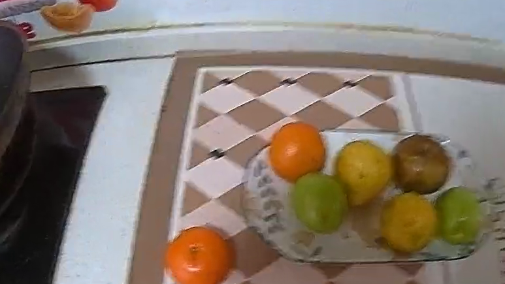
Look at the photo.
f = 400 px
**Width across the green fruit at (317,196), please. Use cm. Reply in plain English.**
Measured across, the green fruit at (317,196) comes to 5.3 cm.

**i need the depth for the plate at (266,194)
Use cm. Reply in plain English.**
The camera sees the plate at (266,194) at a depth of 42.4 cm.

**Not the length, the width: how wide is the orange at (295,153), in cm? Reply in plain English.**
A gripper closing on the orange at (295,153) needs an opening of about 5.8 cm.

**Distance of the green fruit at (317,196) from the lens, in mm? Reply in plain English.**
In this image, the depth of the green fruit at (317,196) is roughly 375 mm.

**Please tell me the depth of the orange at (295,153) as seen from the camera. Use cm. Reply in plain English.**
From the lens, the orange at (295,153) is about 39.6 cm away.

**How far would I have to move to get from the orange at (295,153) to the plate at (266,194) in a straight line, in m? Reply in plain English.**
The estimated distance from the plate at (266,194) to the orange at (295,153) is 0.058 m.

